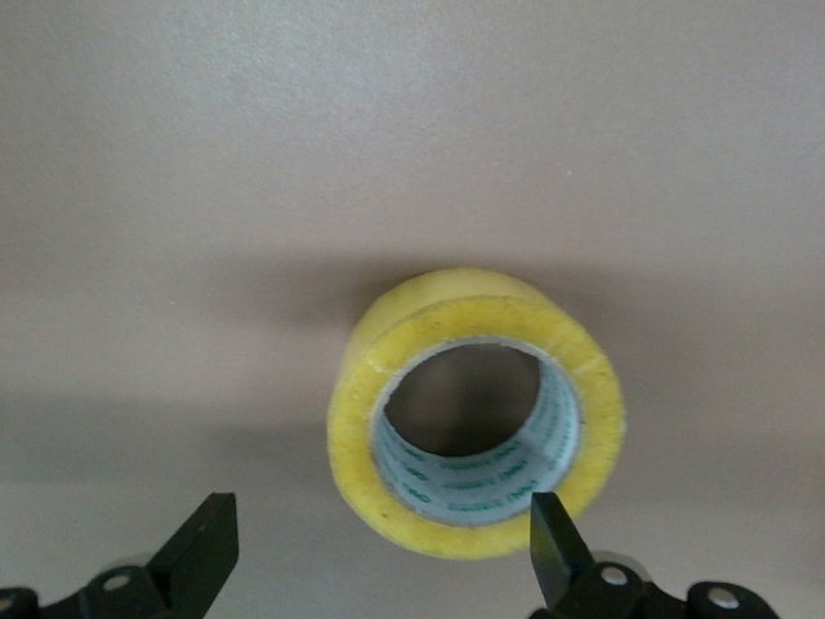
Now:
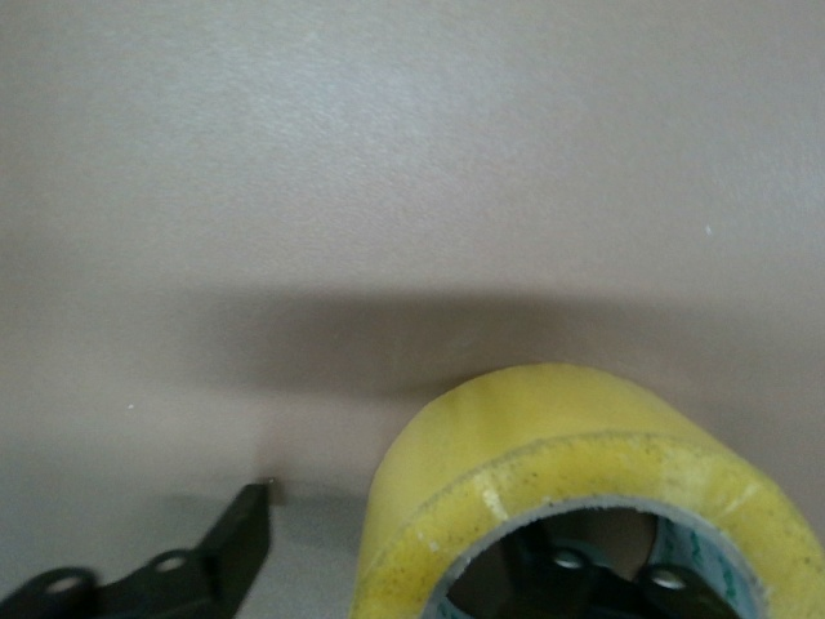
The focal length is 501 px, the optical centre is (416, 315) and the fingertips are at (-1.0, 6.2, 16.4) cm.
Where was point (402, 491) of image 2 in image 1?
[360, 344]
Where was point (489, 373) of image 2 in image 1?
[422, 274]
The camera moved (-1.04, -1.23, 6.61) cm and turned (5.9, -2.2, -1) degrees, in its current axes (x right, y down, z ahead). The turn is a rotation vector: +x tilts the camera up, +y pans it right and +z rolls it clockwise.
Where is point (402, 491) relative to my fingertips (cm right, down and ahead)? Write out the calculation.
Same point in image 1: (360, 344)
Lens distortion: small
With the camera's turn undone = (360, 344) rotated by (-5.9, 2.2, 1) degrees = (378, 395)
Shift in y = 395 − 491 = -96 px
Pixels from centre = 395 − 315 = 80 px
Depth = (focal length × move down − pixels from centre × move ahead) ÷ shift = (501 × (-1.23) − 80 × 6.61) ÷ (-96) = (-616.23 − 528.8) ÷ (-96) = -1145.03 ÷ (-96) = 11.9 cm
Right of the camera = (x − centre x) × depth ÷ focal length = (402 − 416) × 11.9 ÷ 501 = -0.3 cm
Down from the camera = (y − centre y) × depth ÷ focal length = (491 − 315) × 11.9 ÷ 501 = 4.2 cm
From the fingertips = (right, down, depth) − fingertips = (-0.3, 4.2, 11.9) − (-1.0, 6.2, 16.4) = (0.7, -2.0, -4.5) cm
Between the fingers? no
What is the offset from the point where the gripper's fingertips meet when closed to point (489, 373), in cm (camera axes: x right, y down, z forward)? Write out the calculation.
Same point in image 1: (422, 274)
Lens distortion: small
With the camera's turn undone = (422, 274) rotated by (-5.9, 2.2, 1) degrees = (441, 326)
Shift in x = 441 − 489 = -48 px
Pixels from centre = 441 − 416 = 25 px
Depth = (focal length × move right − pixels from centre × move ahead) ÷ shift = (501 × (-1.04) − 25 × 6.61) ÷ (-48) = (-521.04 − 165.25) ÷ (-48) = -686.29 ÷ (-48) = 14.3 cm
Right of the camera = (x − centre x) × depth ÷ focal length = (489 − 416) × 14.3 ÷ 501 = 2.1 cm
Down from the camera = (y − centre y) × depth ÷ focal length = (373 − 315) × 14.3 ÷ 501 = 1.7 cm
From the fingertips = (right, down, depth) − fingertips = (2.1, 1.7, 14.3) − (-1.0, 6.2, 16.4) = (3.1, -4.5, -2.1) cm
Between the fingers? no
